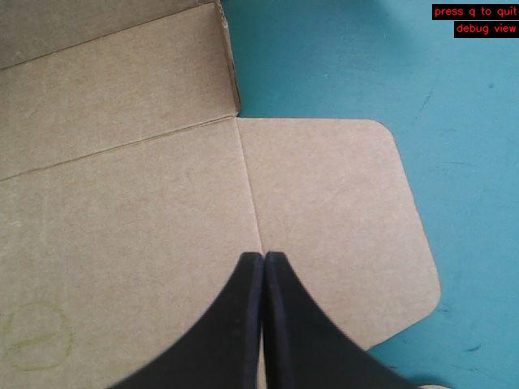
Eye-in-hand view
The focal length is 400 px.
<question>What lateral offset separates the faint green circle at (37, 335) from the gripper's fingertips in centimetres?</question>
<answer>left 14.6</answer>
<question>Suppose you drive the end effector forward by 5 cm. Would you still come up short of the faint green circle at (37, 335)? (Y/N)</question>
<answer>Y</answer>
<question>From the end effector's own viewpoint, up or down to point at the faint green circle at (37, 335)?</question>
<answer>down</answer>
